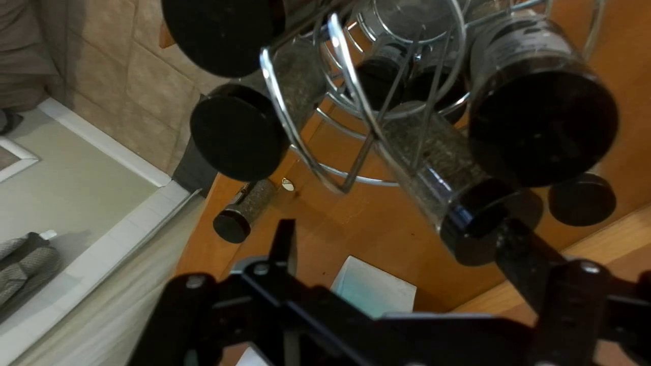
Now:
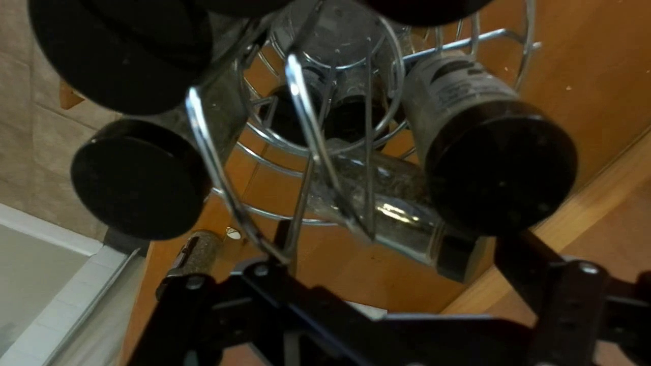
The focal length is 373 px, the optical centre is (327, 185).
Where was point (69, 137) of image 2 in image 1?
[158, 76]
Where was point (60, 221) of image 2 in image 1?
[139, 151]
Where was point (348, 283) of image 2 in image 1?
[384, 253]
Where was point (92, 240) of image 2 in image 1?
[163, 173]
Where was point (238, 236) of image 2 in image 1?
[291, 188]
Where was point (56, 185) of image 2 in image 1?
[140, 118]
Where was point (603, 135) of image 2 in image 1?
out of view
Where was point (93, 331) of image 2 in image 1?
[152, 252]
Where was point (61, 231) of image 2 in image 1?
[139, 160]
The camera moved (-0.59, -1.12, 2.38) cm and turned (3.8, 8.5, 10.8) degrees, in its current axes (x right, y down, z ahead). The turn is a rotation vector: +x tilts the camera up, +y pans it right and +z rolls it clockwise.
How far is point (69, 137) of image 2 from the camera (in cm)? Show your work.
Match in image 1: (158, 76)
Lens distortion: small
Without the rotation = (158, 76) rotated by (-3.8, -8.5, -10.8) degrees = (72, 135)
Shift in x = 72 - 69 = 3 px, too small to triangulate
Depth ≈ 141.8 cm
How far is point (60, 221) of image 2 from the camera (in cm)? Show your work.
Match in image 1: (139, 151)
Lens distortion: small
Without the rotation = (139, 151) rotated by (-3.8, -8.5, -10.8) degrees = (63, 218)
Shift in x = 63 - 60 = 3 px, too small to triangulate
Depth ≈ 169.3 cm
